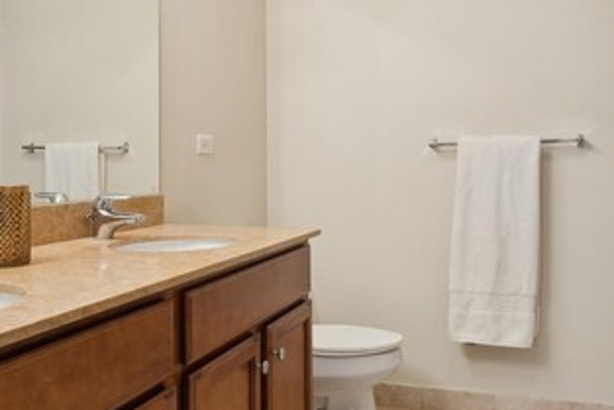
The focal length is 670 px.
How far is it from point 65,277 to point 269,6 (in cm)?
203

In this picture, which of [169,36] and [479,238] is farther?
[479,238]

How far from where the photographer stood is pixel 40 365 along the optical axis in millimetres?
891

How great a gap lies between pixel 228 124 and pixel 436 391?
1.38 m

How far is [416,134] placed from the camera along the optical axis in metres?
2.77

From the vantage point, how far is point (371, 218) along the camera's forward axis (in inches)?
113

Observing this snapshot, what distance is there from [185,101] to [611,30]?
5.30 feet

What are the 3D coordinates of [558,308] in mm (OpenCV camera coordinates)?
(975, 398, 2657)

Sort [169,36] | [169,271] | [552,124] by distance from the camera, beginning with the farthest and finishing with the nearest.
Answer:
[552,124]
[169,36]
[169,271]

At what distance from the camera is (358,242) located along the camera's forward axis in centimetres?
289

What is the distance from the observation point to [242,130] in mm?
2747

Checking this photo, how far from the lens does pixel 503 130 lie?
8.70 feet

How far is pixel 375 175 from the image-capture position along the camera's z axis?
284 centimetres

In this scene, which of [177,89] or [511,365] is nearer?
[177,89]

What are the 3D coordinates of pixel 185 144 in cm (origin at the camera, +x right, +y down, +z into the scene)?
(-43, -22, 233)

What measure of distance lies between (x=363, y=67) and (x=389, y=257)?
32.0 inches

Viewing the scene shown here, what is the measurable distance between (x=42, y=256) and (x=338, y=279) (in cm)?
162

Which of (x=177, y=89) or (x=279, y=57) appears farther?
(x=279, y=57)

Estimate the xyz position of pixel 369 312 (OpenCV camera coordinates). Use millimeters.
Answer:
(266, 453, 2898)

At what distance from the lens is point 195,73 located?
237 cm

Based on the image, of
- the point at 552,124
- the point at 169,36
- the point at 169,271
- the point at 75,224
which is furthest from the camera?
the point at 552,124

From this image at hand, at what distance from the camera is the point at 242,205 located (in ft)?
9.08

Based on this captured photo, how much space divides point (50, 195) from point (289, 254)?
0.64 metres
